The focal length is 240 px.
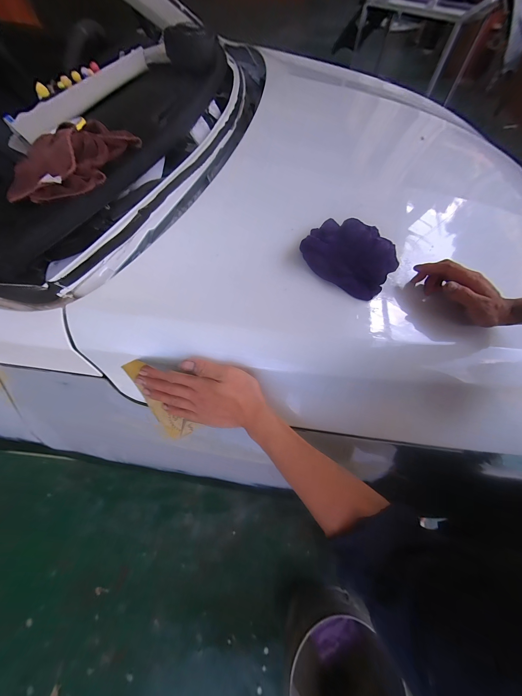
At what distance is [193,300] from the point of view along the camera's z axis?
0.379 m

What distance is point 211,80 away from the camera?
72.4 cm

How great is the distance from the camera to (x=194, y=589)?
903 millimetres

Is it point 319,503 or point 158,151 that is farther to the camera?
point 158,151

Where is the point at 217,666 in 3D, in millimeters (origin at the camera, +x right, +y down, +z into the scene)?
(-145, 1069, 812)

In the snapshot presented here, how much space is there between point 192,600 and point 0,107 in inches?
88.83

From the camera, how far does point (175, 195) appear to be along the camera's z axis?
505mm

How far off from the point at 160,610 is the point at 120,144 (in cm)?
140.5

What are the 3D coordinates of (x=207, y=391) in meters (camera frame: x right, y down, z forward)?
(-0.071, 0.059, 0.326)

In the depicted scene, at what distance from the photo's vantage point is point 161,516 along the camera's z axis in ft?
3.273

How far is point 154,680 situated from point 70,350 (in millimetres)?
1168

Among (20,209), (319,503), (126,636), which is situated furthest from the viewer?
(126,636)

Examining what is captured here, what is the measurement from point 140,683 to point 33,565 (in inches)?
22.11

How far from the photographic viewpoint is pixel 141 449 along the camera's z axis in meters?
0.434

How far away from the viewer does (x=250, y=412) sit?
30.5cm

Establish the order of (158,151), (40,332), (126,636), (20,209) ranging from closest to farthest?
(40,332), (20,209), (158,151), (126,636)

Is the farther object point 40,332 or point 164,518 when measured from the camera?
point 164,518

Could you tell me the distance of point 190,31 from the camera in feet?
2.198

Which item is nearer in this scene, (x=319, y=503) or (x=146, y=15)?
(x=319, y=503)

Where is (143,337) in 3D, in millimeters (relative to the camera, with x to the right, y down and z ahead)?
(-166, -14, 342)

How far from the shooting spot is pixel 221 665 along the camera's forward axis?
0.813m

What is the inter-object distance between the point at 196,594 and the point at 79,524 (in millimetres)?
541

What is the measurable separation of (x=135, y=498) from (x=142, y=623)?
398 millimetres
